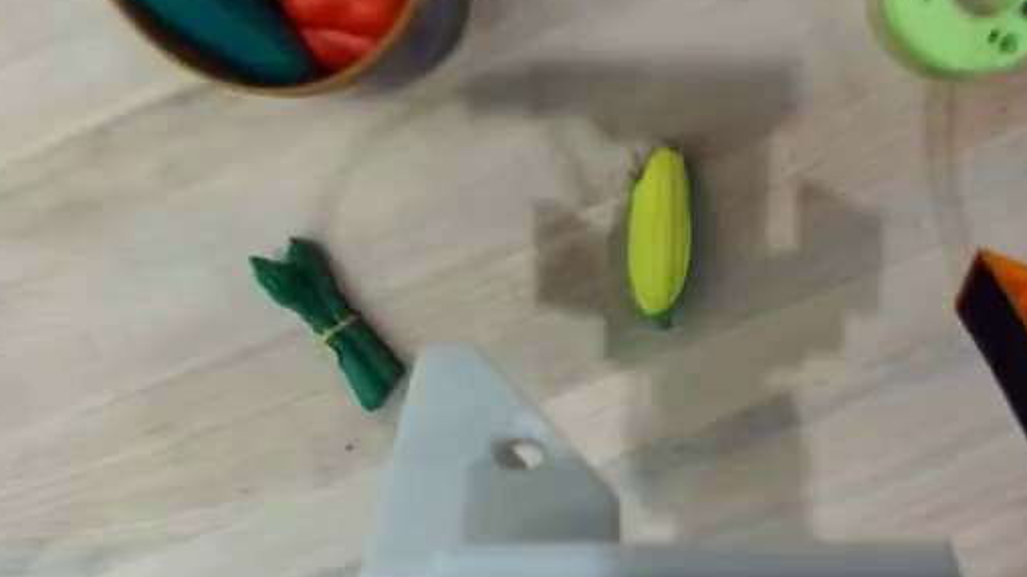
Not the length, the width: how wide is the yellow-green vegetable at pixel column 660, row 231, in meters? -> 0.034 m
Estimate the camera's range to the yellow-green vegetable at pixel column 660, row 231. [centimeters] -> 37.3 cm
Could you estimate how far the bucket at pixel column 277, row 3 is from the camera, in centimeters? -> 34.1 cm
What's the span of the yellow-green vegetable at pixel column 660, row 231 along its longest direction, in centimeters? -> 9.3 cm
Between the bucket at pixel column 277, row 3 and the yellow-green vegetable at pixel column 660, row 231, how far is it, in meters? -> 0.210 m
